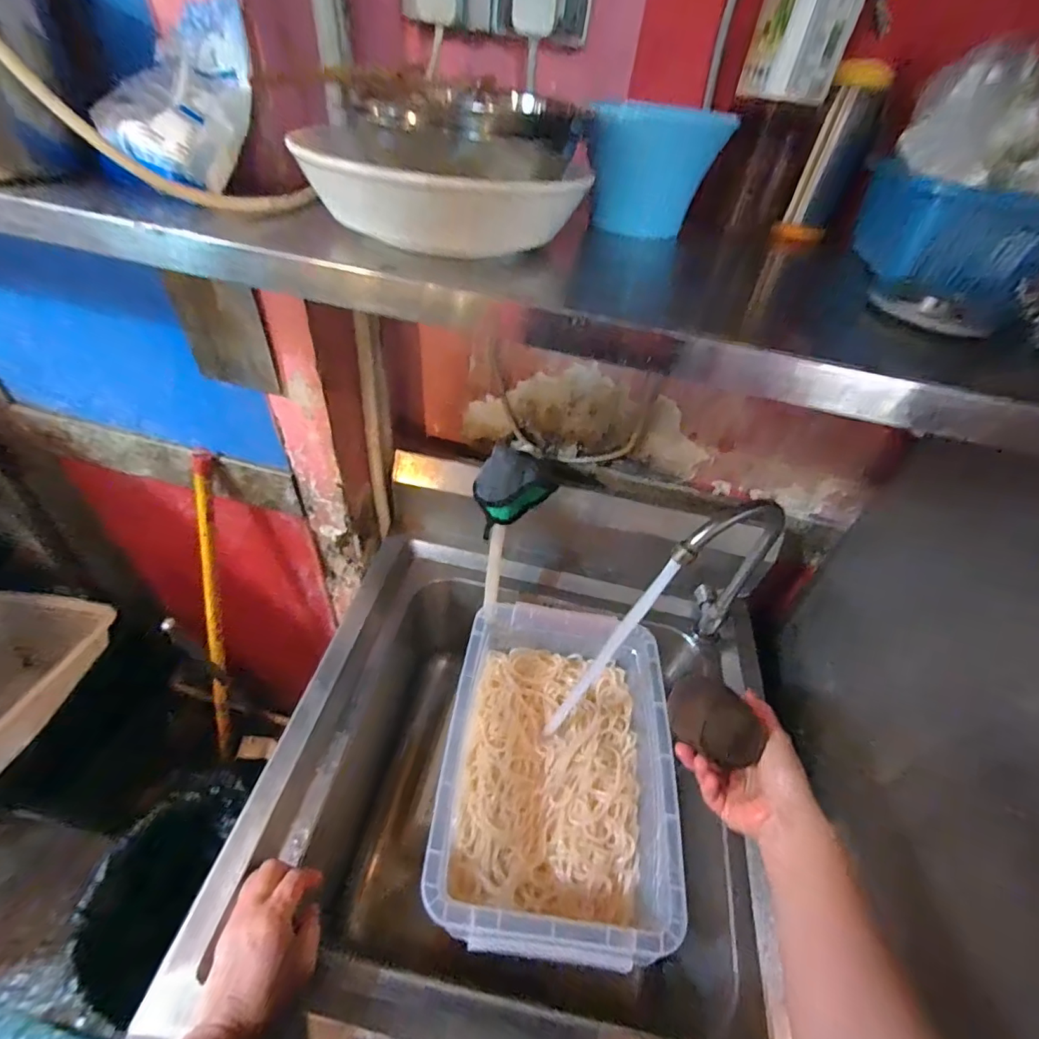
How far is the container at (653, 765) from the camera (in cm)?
60.7
